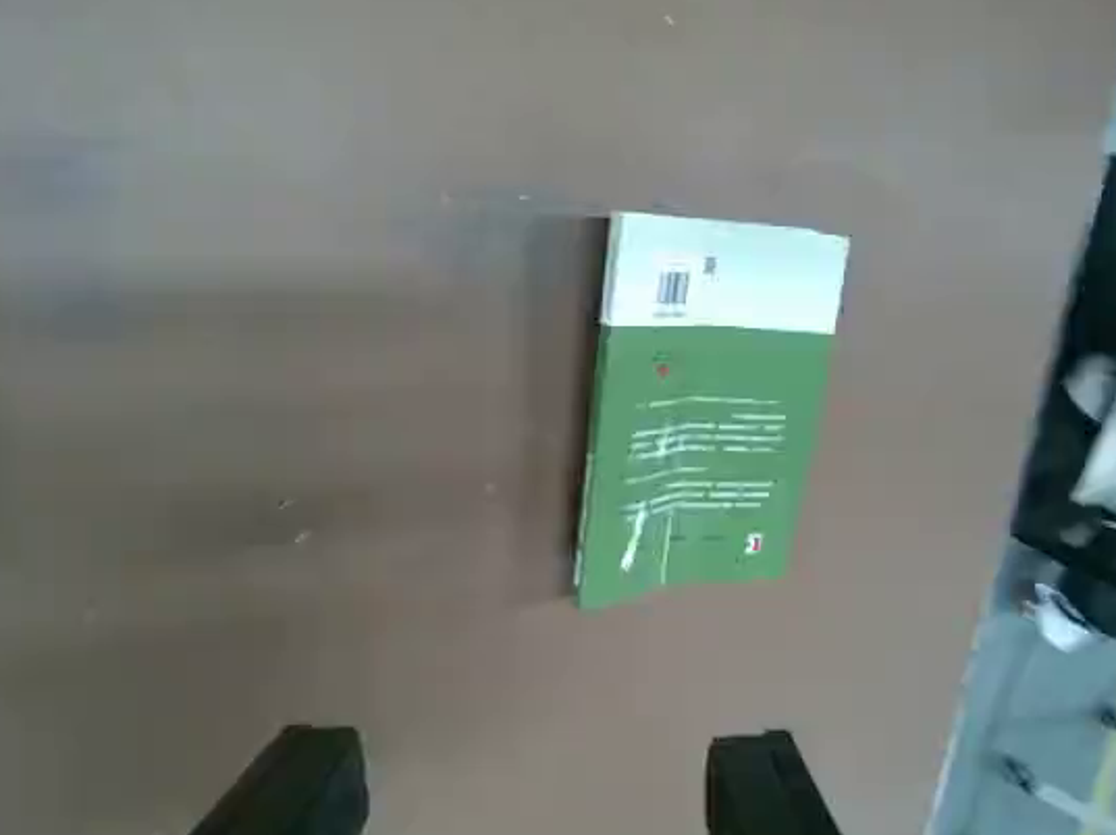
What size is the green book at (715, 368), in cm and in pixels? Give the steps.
Actual span ≈ 23.5 cm
Opposite edges: (693, 583), (730, 223)
Apparent span = √((730 - 693)² + (583 - 223)²) = 362 px
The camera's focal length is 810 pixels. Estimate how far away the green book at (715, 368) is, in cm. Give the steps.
Distance from the camera = focal length × actual span / apparent span = 810 × 23.5 / 362 = 52.6 cm
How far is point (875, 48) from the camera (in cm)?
51.0
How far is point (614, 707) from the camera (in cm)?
58.2
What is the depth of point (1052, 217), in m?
0.634
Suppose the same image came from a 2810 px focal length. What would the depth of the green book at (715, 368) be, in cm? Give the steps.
Distance from the camera = focal length × actual span / apparent span = 2810 × 23.5 / 362 = 182.4 cm
